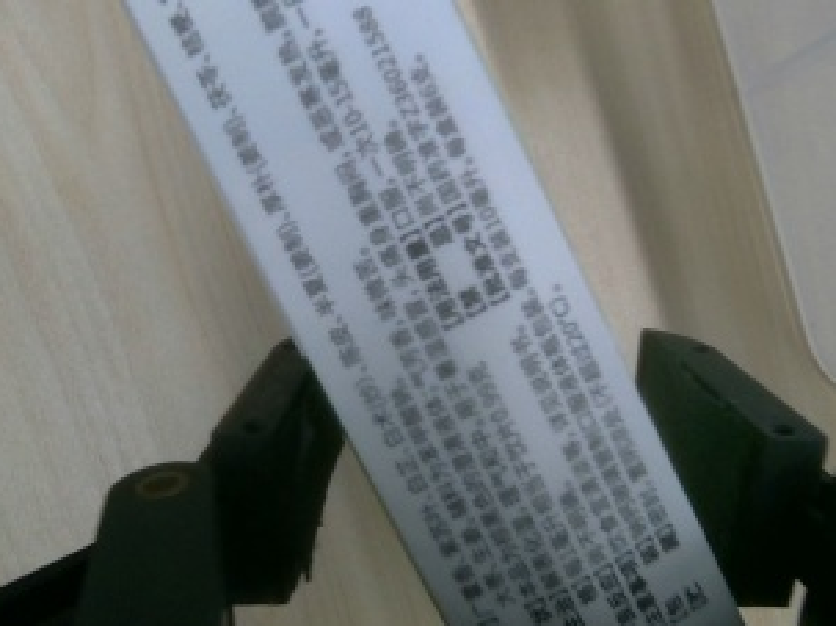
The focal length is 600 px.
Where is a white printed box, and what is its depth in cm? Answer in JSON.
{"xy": [456, 318], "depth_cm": 5.9}
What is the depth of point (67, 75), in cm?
14.3
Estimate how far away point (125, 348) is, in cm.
14.8
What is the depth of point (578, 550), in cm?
6.1
